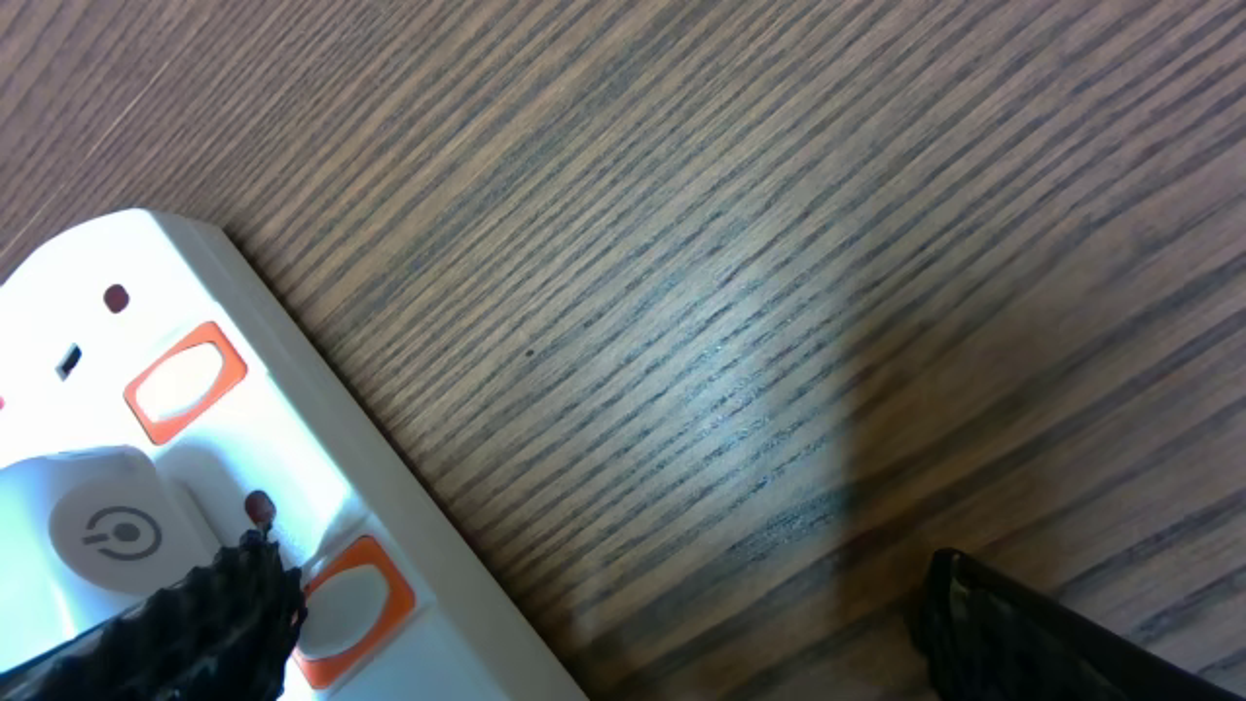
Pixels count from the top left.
Operator: To grasp the switch near (341, 592), what opening width is needed? Tell me briefly.
Robot: Just about 22 millimeters.
Operator: how far the socket near (197, 448) from the switch near (341, 592)
Answer in a sentence.
Robot: That's roughly 40 millimeters.
